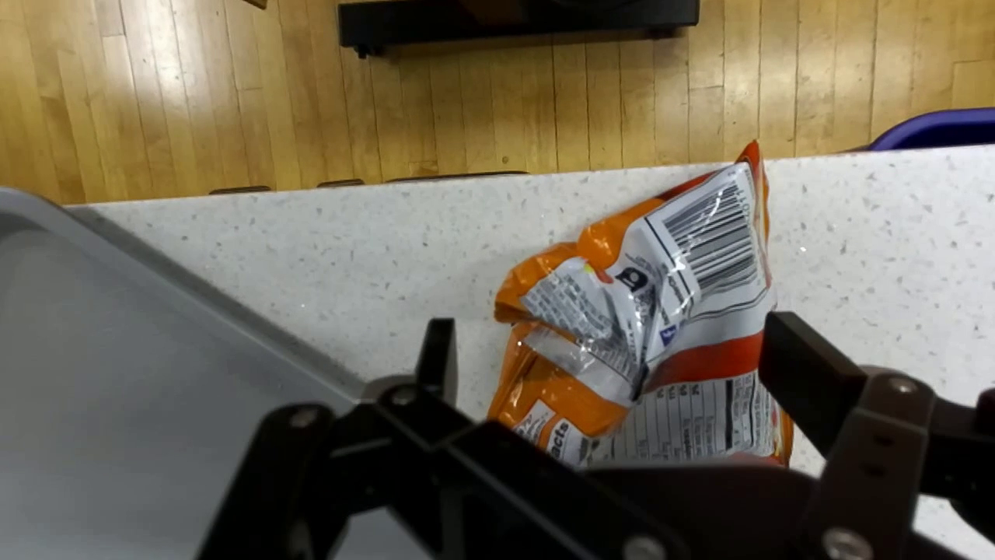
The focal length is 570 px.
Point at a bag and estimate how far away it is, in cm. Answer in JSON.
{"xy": [699, 334], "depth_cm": 17.6}
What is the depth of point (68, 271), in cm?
26.1
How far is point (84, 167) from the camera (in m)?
1.248
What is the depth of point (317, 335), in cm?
24.6
